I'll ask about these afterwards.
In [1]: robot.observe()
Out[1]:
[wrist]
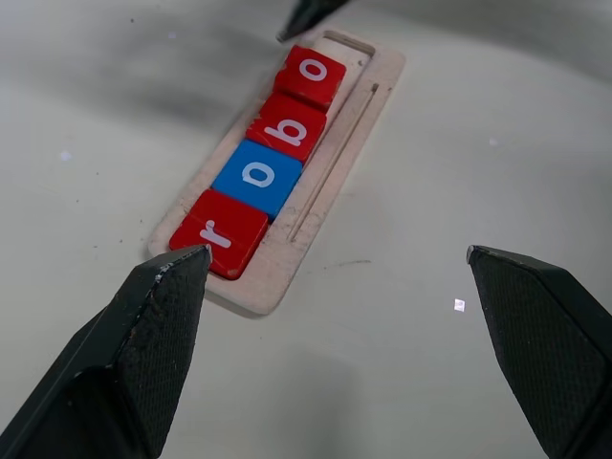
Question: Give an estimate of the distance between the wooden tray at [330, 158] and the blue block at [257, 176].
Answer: 0.037 metres

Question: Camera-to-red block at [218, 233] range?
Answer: 0.153 metres

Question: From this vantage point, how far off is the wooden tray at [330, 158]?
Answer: 0.180 metres

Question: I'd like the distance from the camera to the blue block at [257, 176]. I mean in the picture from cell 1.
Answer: 0.166 metres

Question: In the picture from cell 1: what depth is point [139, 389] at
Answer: 0.063 metres

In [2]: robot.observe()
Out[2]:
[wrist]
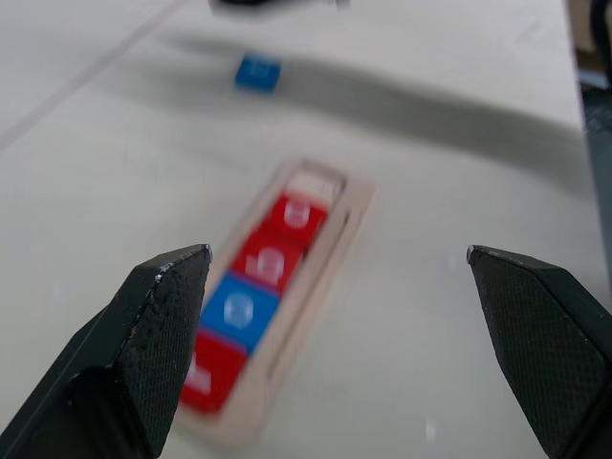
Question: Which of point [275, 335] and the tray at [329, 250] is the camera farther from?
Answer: the tray at [329, 250]

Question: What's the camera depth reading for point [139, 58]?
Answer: 0.299 metres

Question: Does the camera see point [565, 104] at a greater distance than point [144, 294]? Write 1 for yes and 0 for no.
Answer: 1

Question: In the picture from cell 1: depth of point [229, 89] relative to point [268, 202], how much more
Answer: 0.035 metres

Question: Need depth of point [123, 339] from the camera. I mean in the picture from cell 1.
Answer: 0.060 metres

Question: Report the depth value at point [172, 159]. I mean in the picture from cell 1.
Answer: 0.176 metres

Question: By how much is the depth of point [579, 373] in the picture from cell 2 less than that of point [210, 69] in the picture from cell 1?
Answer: 0.141 metres

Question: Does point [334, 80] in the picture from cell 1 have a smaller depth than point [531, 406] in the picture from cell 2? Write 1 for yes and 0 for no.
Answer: 0

